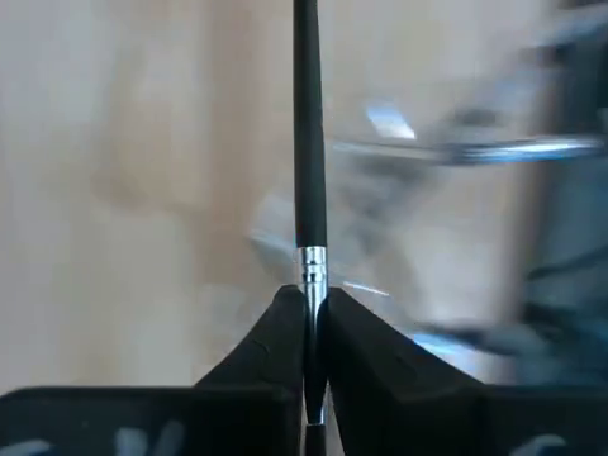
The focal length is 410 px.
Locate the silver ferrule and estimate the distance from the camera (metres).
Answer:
[312, 269], 0.099 metres

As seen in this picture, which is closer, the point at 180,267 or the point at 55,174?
the point at 55,174

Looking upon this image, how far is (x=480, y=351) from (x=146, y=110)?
30.9 centimetres

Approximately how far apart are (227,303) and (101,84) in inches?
4.82

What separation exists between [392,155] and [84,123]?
0.181 metres

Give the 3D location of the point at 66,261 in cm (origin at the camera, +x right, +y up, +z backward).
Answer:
(-10.2, -1.4, -16.8)

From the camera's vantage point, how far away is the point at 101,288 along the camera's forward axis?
0.179m

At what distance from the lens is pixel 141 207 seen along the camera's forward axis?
183 millimetres

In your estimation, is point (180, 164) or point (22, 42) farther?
point (180, 164)

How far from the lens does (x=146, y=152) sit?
17.9 cm

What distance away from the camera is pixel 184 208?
19.5 cm

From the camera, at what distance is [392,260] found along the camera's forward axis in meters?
0.290

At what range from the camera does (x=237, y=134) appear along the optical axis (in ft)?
0.668

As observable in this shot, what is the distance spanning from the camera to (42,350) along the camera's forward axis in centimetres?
17.0

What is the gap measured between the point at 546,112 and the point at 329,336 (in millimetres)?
343

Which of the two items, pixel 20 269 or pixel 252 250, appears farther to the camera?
pixel 252 250

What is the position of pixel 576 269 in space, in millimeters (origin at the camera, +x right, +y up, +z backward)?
(218, -33, -345)

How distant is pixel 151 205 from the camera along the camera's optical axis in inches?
7.29
